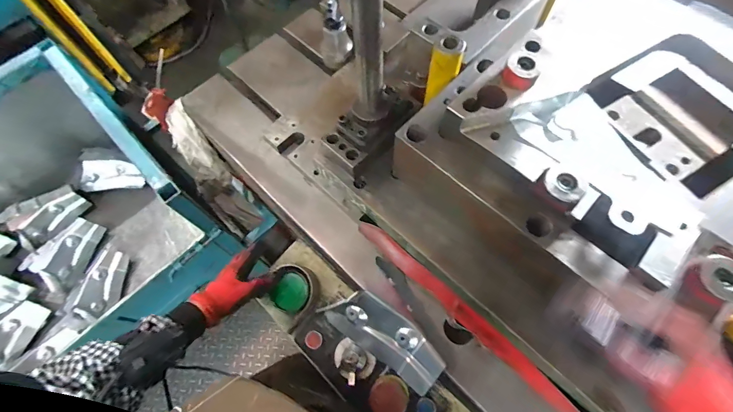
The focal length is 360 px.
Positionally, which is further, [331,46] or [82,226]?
[82,226]

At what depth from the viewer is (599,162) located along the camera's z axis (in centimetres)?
40.8

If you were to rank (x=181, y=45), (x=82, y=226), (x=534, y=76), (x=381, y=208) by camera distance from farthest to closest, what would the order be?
(x=181, y=45) → (x=82, y=226) → (x=381, y=208) → (x=534, y=76)

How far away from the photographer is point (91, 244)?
3.580 feet

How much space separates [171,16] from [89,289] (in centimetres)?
200.7

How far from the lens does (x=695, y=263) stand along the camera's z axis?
36.1 centimetres

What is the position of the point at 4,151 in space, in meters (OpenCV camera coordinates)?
(-1.037, -0.157, 1.022)

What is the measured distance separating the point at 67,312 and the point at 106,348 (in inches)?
30.59

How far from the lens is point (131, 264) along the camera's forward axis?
1072 mm

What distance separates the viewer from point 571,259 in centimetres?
38.0

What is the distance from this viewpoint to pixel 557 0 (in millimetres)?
696

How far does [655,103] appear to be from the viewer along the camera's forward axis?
64.9cm

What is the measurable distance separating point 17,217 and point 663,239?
4.942 ft

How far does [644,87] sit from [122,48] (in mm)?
2486

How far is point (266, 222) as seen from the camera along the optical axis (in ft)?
3.674

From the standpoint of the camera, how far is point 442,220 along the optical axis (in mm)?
494

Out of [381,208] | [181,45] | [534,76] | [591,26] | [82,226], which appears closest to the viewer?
[534,76]

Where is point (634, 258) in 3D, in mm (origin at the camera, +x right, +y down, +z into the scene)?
(278, 54, 370)

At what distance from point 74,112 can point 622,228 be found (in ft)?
4.570

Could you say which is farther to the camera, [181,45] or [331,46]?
[181,45]

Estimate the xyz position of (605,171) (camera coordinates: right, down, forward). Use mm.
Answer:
(270, -39, 404)

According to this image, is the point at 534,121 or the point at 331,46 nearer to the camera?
the point at 534,121

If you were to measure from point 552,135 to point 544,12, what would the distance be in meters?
0.351
